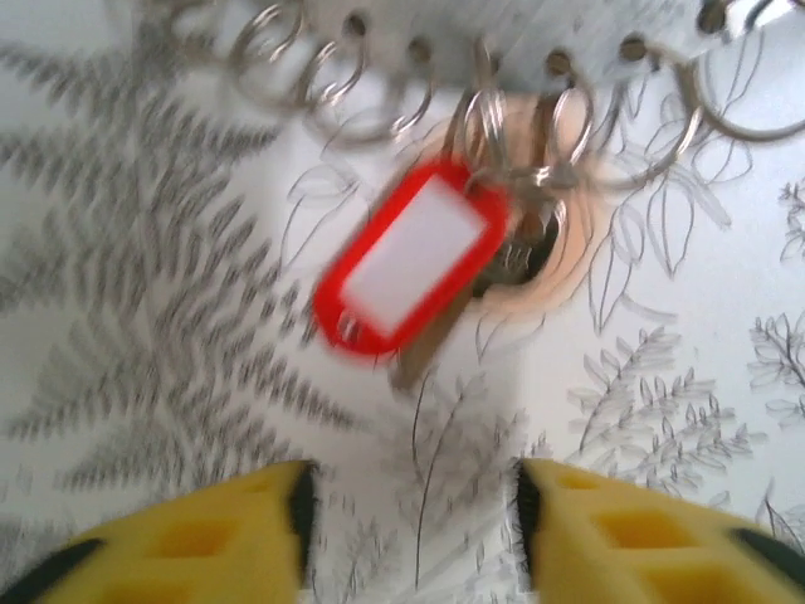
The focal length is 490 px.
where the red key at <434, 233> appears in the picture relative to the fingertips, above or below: Above.
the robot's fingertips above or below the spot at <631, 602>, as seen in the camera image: Above.
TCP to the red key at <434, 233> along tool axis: 21mm.
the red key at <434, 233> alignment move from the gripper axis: Right: 3mm and up: 43mm.
